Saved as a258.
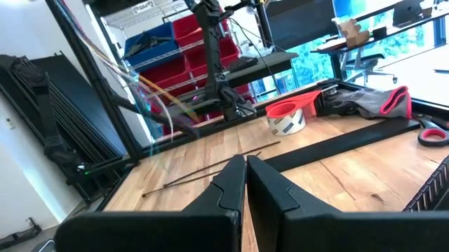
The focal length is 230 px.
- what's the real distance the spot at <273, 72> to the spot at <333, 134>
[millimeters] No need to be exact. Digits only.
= 651
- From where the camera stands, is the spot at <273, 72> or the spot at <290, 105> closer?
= spot at <290, 105>
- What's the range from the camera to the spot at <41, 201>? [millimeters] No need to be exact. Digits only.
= 2626
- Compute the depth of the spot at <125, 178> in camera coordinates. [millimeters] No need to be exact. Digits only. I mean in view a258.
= 679
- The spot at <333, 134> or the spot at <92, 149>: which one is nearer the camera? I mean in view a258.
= spot at <333, 134>
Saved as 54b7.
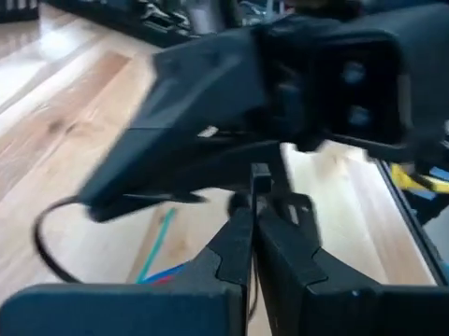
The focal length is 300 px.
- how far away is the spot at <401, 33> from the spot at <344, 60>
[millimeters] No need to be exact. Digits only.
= 21
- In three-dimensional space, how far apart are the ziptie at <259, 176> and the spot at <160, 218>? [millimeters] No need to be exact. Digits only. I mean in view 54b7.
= 110
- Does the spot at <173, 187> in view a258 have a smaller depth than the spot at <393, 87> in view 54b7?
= nope
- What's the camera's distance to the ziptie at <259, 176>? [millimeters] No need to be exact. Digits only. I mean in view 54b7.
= 106
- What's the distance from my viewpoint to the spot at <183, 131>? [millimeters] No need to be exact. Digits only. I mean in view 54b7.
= 111
